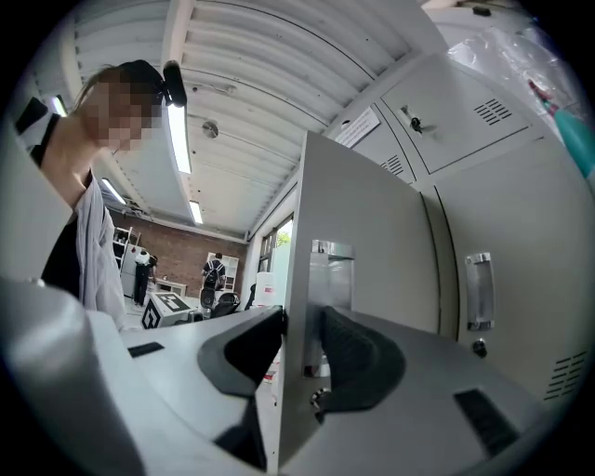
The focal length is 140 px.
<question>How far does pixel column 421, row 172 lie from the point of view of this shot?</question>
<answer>approximately 23cm</answer>
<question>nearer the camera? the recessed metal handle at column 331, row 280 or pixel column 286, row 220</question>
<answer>the recessed metal handle at column 331, row 280</answer>
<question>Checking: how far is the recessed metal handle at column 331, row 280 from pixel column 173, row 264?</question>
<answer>approximately 552cm</answer>
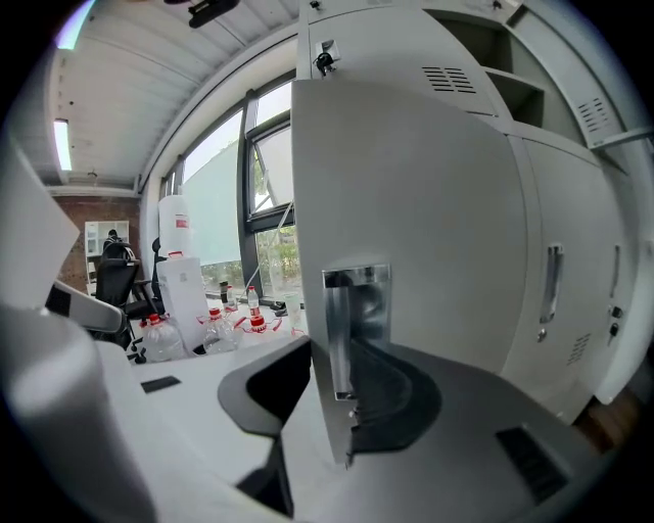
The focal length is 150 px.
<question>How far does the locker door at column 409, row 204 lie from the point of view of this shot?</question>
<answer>approximately 9cm</answer>
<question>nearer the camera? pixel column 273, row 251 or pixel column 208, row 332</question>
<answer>pixel column 208, row 332</answer>
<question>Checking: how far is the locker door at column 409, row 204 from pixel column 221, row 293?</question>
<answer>approximately 133cm</answer>
